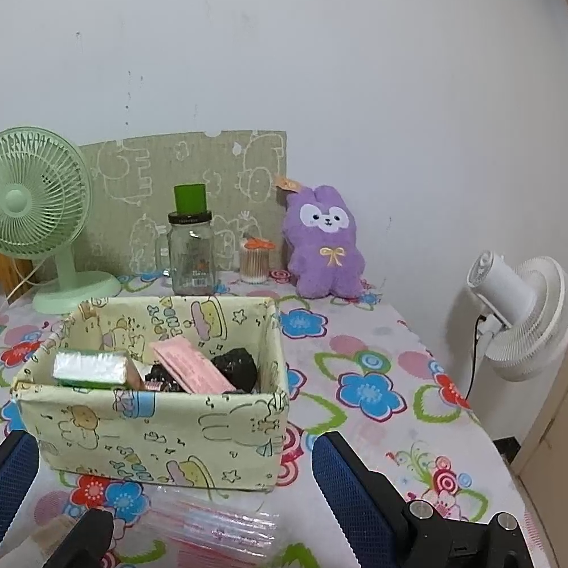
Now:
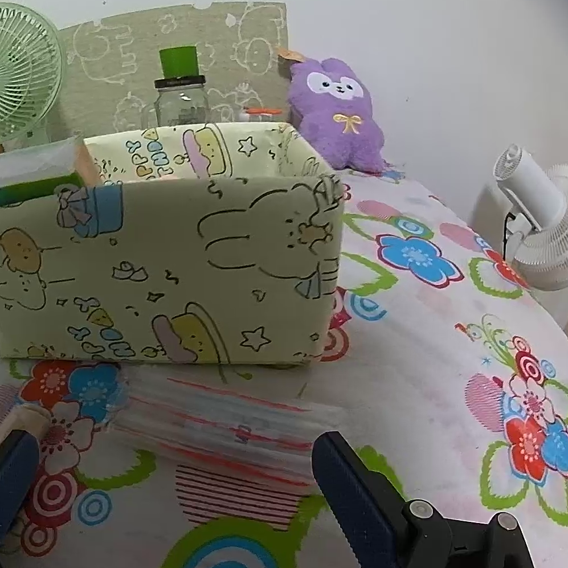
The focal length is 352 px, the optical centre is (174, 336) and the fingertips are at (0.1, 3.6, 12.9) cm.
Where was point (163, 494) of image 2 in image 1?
[170, 567]
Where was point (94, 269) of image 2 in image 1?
[133, 433]
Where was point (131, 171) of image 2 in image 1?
[150, 329]
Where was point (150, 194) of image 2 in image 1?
[172, 403]
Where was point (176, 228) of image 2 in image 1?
[186, 420]
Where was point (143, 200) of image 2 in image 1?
[167, 406]
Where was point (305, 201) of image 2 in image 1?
[262, 409]
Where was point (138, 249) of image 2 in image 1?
[161, 427]
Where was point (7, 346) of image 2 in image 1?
[60, 464]
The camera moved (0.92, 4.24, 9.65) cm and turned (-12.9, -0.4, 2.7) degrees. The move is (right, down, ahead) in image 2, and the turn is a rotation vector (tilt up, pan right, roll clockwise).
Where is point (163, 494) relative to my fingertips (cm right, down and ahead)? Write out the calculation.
Match in image 1: (170, 567)
Lens distortion: too large to triangulate
Depth ≈ 13.3 cm
Right of the camera ≈ -0.4 cm
Down from the camera ≈ 6.4 cm
Offset = (right, down, depth) - fingertips = (-0.4, 6.4, 13.3) - (0.1, 3.6, 12.9) = (-0.5, 2.8, 0.4) cm
Between the fingers? no
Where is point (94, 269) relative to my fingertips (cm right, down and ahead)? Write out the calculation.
Match in image 1: (133, 433)
Lens distortion: too large to triangulate
Depth ≈ 14.6 cm
Right of the camera = (x - centre x) * depth / focal length = (94 - 174) * 14.6 / 352 = -3.3 cm
Down from the camera = (y - centre y) * depth / focal length = (269 - 336) * 14.6 / 352 = -2.8 cm
Offset = (right, down, depth) - fingertips = (-3.3, -2.8, 14.6) - (0.1, 3.6, 12.9) = (-3.4, -6.4, 1.7) cm
Between the fingers? no
